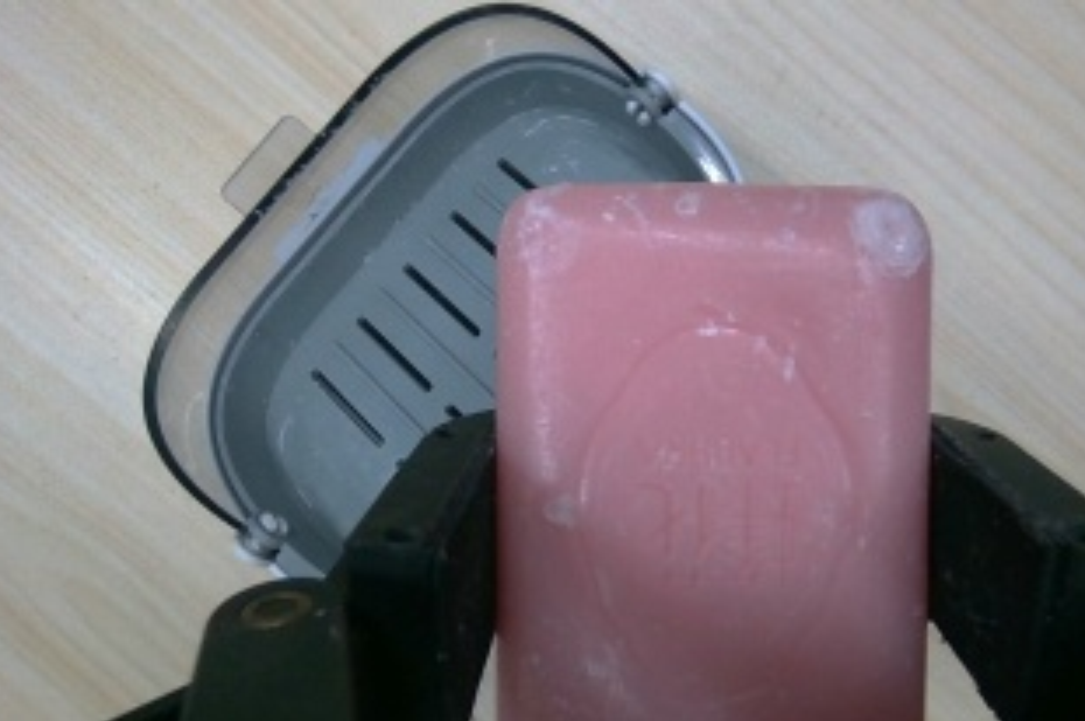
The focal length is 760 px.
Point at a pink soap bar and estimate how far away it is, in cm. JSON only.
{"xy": [715, 306], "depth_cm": 8.1}
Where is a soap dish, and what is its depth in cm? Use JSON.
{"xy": [323, 355], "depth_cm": 17.3}
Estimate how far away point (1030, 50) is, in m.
0.20
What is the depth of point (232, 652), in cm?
6.1
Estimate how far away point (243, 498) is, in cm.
16.0
